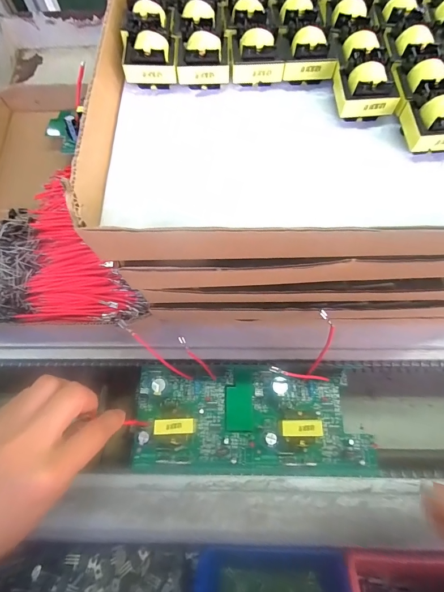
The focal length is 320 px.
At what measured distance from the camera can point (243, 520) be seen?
10.42 inches

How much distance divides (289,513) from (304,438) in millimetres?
62

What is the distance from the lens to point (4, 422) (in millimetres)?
210

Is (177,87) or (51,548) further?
(51,548)

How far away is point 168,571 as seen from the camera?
0.949 ft

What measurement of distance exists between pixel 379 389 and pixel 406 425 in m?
0.049

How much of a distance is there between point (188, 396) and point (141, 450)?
0.210ft

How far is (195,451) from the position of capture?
298mm

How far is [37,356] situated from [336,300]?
0.970 ft

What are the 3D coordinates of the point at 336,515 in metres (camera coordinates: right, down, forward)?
(0.094, 0.182, 0.266)

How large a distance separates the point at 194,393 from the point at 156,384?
41 mm

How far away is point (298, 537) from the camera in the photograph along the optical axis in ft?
0.864

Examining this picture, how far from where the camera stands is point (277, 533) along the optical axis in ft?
0.865

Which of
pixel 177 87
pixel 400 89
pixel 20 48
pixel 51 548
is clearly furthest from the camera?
pixel 20 48

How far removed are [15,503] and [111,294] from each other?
0.574ft

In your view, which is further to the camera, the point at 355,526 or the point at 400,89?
the point at 355,526

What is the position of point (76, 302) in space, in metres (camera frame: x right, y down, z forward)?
(-0.143, 0.006, 0.315)

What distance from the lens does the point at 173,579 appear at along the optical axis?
28.7 centimetres

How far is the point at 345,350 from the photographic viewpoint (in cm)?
31.9

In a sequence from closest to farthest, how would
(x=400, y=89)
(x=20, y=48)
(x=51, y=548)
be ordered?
1. (x=400, y=89)
2. (x=51, y=548)
3. (x=20, y=48)

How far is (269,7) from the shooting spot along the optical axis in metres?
0.221

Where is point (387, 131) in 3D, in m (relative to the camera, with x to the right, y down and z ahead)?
(0.109, -0.109, 0.212)
